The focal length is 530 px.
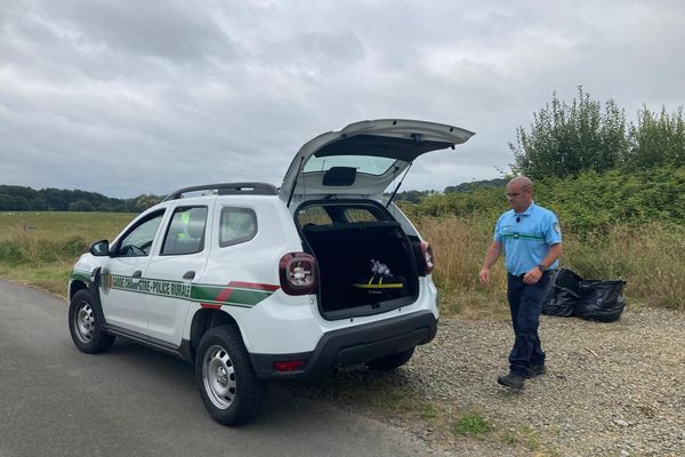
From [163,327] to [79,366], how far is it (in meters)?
1.53

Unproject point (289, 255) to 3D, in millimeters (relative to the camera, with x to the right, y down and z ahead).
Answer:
(-375, 189, 3725)

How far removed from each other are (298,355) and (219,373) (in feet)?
2.74

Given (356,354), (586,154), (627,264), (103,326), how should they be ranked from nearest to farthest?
(356,354) < (103,326) < (627,264) < (586,154)

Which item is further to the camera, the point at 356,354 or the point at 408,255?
the point at 408,255

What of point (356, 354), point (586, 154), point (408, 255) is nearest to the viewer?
point (356, 354)

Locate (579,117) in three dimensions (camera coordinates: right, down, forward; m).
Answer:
(7.94, -3.73, 17.69)

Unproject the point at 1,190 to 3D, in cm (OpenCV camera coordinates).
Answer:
(-4316, -484, 6681)

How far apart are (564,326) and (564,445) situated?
344cm

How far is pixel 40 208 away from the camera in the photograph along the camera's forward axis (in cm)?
6994

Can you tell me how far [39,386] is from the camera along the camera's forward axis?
489 centimetres

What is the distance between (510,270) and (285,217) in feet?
6.99

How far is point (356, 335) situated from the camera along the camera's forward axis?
388 cm

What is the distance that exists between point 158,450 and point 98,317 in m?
2.49

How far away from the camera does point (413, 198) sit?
13641mm

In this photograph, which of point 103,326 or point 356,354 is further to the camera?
point 103,326

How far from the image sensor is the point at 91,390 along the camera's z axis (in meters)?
4.81

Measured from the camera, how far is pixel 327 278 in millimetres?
4633

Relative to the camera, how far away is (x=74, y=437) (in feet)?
12.6

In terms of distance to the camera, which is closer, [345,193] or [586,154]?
[345,193]

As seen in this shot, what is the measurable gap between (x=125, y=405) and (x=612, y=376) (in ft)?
14.4

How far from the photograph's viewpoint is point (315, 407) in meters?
4.41

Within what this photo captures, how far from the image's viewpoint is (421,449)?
3.62 m
